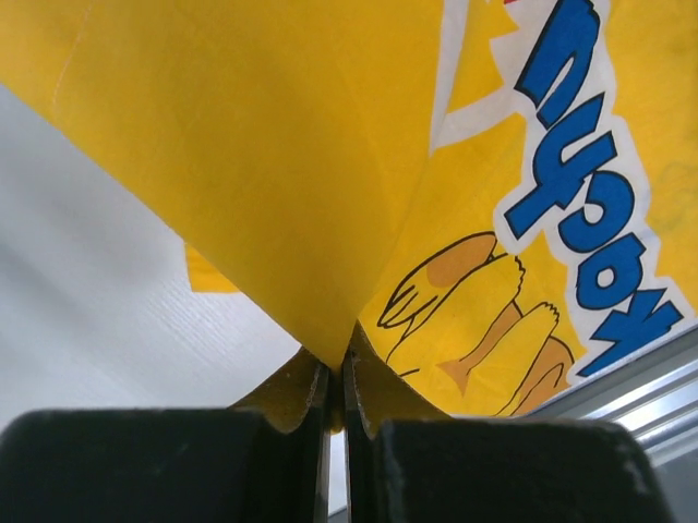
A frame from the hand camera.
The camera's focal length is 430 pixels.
[request] So how far away from us is pixel <74, 241> in this picture?
[reply] 0.223m
[request] So how far away from us is pixel <380, 65> in this picture?
[reply] 0.190m
[request] So how far away from us is pixel <82, 233> in this picture?
[reply] 0.221m
[request] So how far away from us is pixel <11, 349> in this picture?
[reply] 0.251m
[request] So how far away from us is pixel <444, 31> in this picture?
[reply] 0.188m
[request] So how far away from us is pixel <695, 392> in this picture?
[reply] 0.307m
[request] Taking 0.12m as the threshold, is pixel <438, 210> beyond it from the camera? Write 1 for yes and 0 for no.
[reply] 1
[request] Any idea how far pixel <74, 241> is from pixel <695, 392>?
[reply] 0.419m
